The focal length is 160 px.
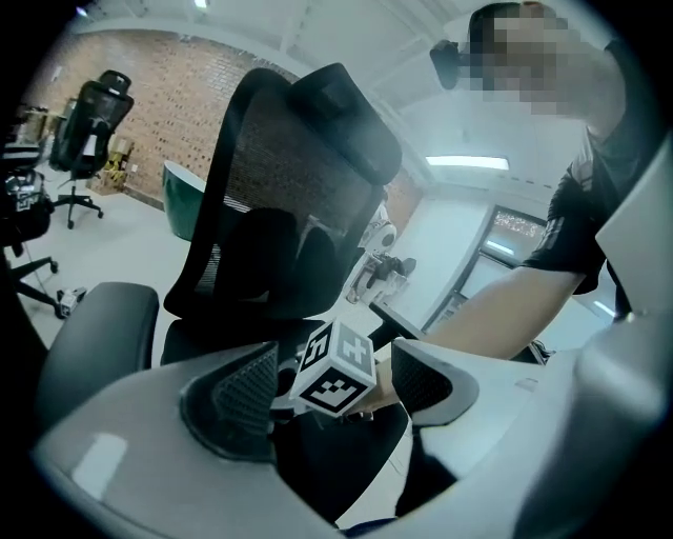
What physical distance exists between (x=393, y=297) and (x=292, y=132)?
2863 millimetres

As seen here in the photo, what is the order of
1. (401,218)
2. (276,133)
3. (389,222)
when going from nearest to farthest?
(276,133) < (389,222) < (401,218)

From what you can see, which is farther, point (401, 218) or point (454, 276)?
point (401, 218)

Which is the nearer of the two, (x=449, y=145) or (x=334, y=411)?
(x=334, y=411)

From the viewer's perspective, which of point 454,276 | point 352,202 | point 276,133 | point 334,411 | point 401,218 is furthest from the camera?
point 401,218

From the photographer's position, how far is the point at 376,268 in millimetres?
2455

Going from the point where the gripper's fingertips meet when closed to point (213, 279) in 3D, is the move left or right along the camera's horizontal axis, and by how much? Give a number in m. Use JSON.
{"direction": "left", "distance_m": 0.259}

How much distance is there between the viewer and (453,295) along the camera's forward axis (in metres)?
2.28

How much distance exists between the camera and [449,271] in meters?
2.15

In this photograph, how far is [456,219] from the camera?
2.21m

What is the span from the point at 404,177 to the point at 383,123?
2.82m

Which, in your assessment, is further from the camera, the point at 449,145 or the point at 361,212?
the point at 449,145

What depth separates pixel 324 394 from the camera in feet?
0.46

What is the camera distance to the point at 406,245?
2.93 meters

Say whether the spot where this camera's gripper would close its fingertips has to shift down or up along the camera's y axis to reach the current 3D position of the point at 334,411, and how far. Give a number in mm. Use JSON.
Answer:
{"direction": "down", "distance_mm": 109}

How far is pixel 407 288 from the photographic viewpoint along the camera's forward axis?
8.691ft

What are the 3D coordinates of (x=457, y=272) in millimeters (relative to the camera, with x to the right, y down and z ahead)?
(1876, 64, 2107)

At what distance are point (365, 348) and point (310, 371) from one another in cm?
7.4

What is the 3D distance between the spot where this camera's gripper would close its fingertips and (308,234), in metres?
0.33

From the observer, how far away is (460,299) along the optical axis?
219.9cm

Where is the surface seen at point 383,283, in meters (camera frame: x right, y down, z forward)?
(0.750, 0.252, 2.476)

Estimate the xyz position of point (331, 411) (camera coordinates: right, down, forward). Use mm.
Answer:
(-5, 162, 144)

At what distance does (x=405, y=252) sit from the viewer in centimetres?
291.1

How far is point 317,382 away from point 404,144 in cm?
309.1

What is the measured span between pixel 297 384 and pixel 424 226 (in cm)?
320.3

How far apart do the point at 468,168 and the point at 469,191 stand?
41.5 cm

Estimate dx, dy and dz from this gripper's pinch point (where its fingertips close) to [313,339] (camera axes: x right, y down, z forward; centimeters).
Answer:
(-3.9, 4.4, 9.4)
